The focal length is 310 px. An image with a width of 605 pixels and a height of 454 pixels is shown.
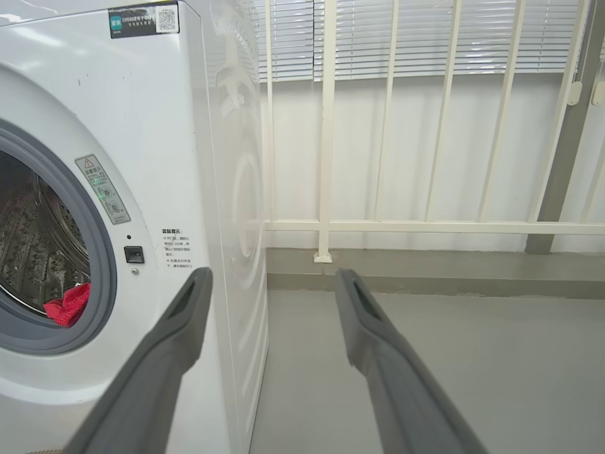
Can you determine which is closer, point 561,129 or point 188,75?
point 188,75

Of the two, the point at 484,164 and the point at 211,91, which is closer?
the point at 211,91

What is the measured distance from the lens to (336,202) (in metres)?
1.22

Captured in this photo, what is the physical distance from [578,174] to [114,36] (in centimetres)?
155.5

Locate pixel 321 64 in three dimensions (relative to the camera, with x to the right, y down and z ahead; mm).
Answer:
(60, -538, 1026)

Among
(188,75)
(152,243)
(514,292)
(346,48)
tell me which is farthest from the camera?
(514,292)

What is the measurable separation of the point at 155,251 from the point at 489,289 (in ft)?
3.98

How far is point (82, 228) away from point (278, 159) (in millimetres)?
875

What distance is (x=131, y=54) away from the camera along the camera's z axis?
258 mm

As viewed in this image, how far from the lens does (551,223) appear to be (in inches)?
49.09

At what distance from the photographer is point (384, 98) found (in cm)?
110.3

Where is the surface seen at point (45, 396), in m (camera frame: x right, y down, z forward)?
(-0.382, 0.255, 0.400)

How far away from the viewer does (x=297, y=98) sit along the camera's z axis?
3.539ft

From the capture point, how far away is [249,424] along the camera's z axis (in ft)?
1.83

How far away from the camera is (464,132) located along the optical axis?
1170 millimetres

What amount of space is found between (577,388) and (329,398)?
570 millimetres

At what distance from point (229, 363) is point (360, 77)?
98.5 cm

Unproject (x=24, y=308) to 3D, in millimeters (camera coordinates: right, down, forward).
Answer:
(-473, 141, 457)

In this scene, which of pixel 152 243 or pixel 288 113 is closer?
pixel 152 243

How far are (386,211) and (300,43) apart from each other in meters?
0.68

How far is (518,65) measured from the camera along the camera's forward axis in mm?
1106

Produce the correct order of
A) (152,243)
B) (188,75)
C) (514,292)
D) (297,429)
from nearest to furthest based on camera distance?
1. (188,75)
2. (152,243)
3. (297,429)
4. (514,292)

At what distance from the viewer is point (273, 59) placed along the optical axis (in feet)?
3.36
